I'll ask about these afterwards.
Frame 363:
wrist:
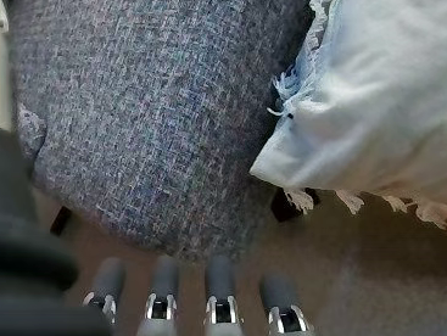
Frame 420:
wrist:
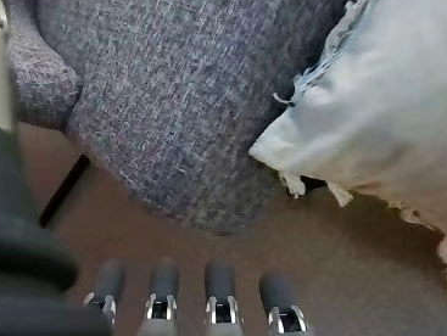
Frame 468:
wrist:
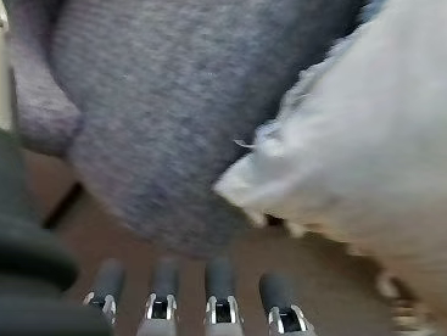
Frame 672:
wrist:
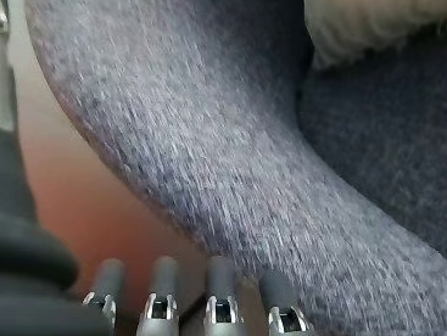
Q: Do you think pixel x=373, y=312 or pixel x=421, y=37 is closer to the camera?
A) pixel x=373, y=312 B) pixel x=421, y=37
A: A
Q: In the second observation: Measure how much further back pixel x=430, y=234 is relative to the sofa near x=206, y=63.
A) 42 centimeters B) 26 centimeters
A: B
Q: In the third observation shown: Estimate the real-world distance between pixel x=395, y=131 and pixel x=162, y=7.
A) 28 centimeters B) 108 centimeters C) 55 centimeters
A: A
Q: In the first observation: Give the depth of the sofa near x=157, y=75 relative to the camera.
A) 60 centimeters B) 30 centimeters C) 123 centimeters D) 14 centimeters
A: B
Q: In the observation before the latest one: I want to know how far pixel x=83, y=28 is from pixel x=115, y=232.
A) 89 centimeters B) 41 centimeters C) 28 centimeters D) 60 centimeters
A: D
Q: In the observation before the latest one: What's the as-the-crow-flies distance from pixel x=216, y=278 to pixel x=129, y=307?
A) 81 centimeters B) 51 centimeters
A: A
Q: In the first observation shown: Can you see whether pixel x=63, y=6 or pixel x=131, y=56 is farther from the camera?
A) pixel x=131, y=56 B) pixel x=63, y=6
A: B
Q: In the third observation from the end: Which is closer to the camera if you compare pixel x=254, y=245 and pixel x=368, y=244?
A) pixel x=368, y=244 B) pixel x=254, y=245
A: A
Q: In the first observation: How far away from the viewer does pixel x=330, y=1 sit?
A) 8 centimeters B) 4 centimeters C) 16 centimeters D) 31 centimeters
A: D
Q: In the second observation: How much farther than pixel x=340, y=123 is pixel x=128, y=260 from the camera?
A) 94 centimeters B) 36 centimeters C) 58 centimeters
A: C
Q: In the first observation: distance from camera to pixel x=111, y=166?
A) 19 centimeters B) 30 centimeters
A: B
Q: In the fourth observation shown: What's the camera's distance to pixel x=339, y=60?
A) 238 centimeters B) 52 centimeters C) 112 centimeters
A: B
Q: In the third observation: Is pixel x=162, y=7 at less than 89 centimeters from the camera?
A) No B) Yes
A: B
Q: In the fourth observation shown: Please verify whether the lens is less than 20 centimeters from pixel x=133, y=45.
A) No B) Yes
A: A
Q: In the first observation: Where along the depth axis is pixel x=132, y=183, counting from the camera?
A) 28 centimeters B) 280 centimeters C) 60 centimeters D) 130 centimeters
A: A
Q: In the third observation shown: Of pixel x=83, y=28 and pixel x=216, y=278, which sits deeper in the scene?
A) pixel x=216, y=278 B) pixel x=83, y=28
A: B
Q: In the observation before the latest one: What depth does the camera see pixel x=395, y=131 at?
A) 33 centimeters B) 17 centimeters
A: A
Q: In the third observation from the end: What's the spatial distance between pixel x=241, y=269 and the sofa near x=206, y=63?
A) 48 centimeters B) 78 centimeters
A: A
